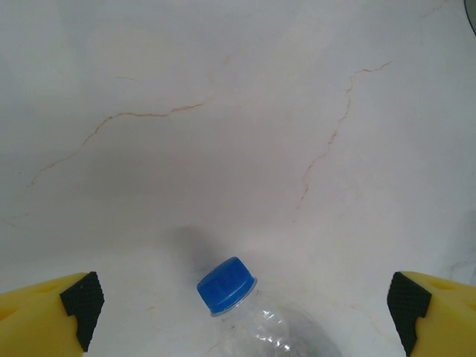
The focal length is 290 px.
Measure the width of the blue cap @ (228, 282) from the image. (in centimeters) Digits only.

2.8

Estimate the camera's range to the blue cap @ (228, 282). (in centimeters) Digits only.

15.6

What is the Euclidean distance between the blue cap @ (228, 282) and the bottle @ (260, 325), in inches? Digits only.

2.4

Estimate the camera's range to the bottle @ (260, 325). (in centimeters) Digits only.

19.5

